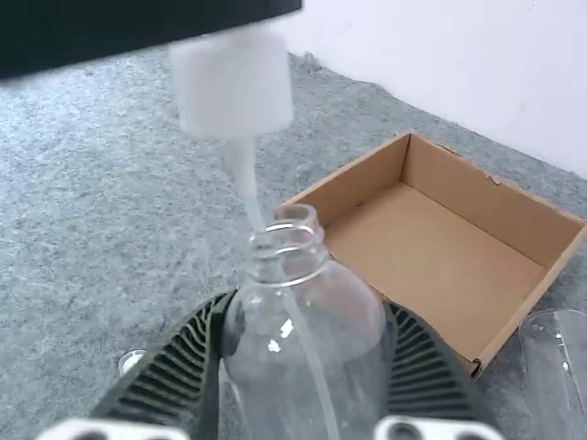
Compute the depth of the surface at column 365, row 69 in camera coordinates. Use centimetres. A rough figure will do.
61 centimetres
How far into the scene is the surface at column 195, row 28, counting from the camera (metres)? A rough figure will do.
0.09 metres
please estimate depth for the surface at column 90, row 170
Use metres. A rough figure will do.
0.42 metres
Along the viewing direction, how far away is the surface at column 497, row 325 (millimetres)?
326 millimetres
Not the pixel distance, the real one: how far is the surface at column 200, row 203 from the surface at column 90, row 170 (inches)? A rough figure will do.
5 inches
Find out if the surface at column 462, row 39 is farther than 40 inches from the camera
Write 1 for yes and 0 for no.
0
